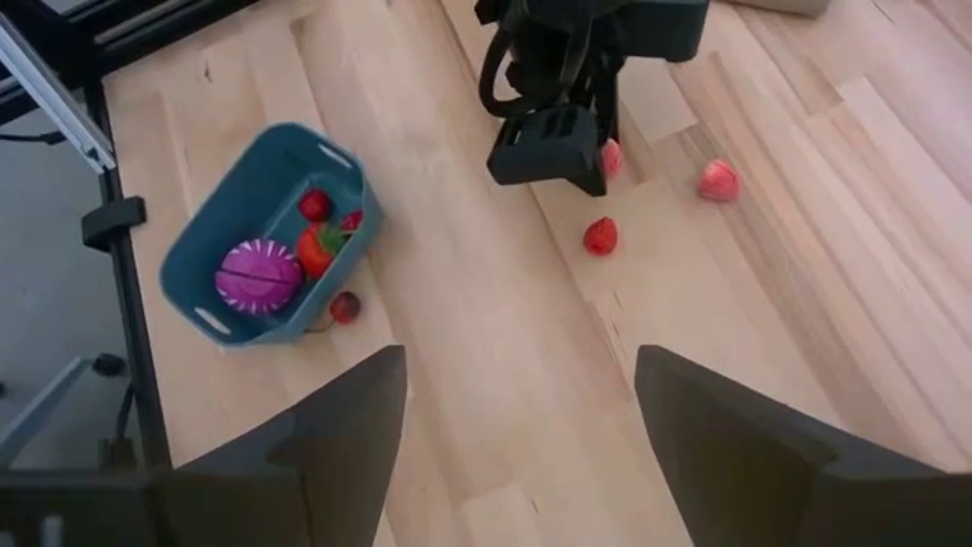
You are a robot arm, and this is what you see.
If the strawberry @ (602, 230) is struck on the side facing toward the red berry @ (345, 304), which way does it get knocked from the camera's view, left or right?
right
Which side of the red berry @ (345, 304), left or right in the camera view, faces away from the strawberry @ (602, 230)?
left
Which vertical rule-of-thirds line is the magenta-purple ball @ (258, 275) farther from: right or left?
right
